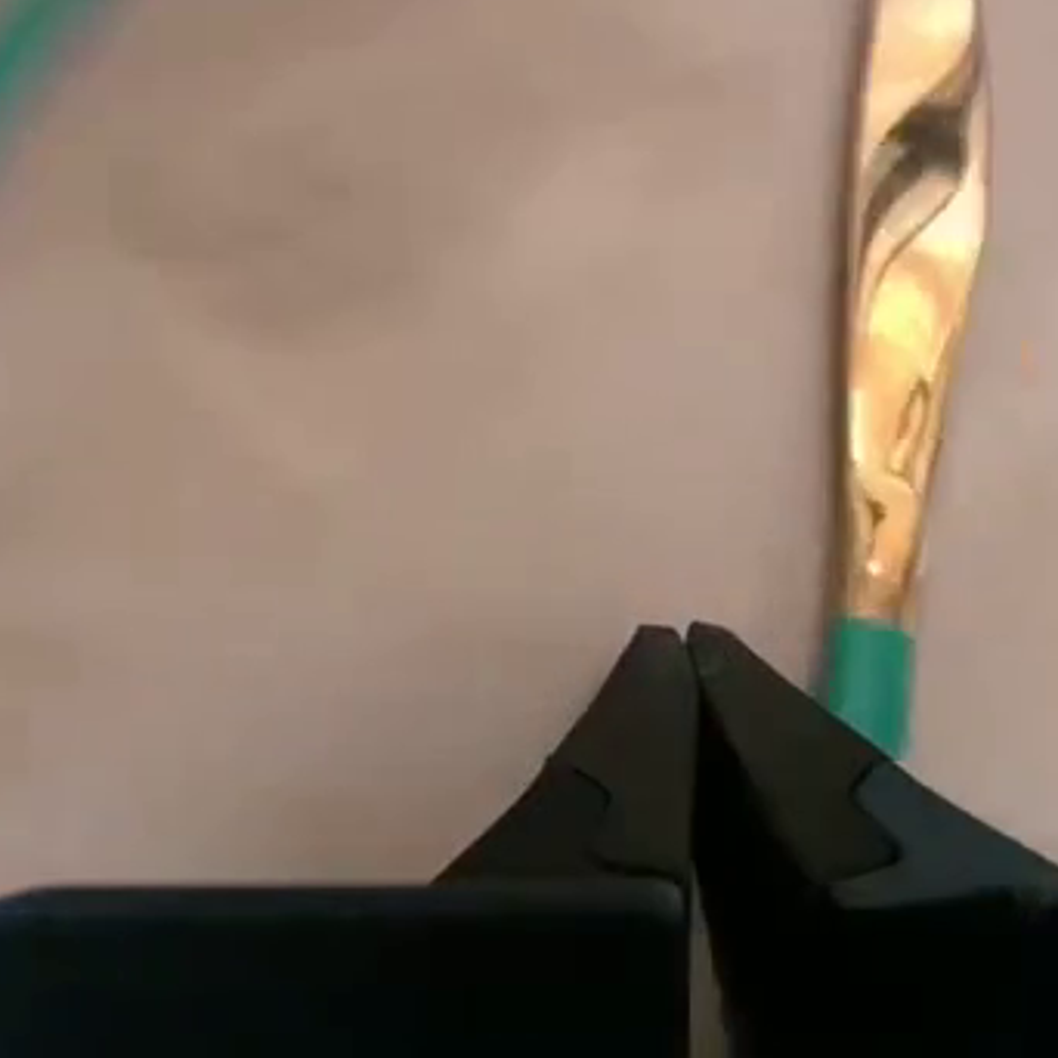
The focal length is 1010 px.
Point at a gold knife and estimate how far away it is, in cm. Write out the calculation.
Pixel: (901, 313)
Edges: (840, 346), (958, 352)
Span in pixels = sqrt((958 - 840)^2 + (352 - 346)^2) = 118 px
True span ≈ 1.6 cm
Distance from the camera = focal length * true span / span in pixels = 1010 * 1.6 / 118 = 13.7 cm
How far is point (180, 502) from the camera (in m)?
0.122
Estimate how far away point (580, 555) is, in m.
0.125
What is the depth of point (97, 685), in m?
0.116
